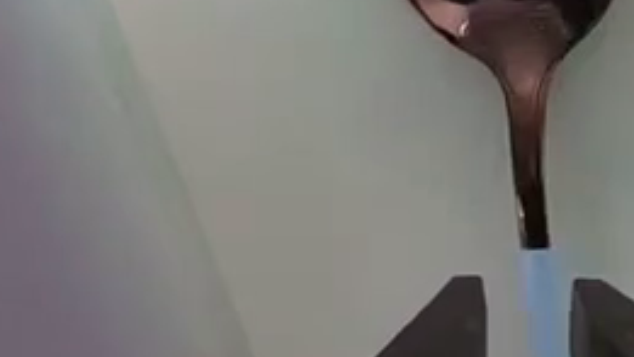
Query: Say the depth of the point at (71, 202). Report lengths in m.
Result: about 0.154 metres
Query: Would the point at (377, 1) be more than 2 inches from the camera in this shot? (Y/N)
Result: Y
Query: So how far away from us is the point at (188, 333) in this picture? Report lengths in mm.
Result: about 163 millimetres
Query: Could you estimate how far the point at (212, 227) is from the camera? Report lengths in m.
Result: about 0.164 metres
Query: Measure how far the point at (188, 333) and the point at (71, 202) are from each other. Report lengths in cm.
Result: about 3.4 centimetres
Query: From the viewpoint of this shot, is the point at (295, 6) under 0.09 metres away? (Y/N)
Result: N
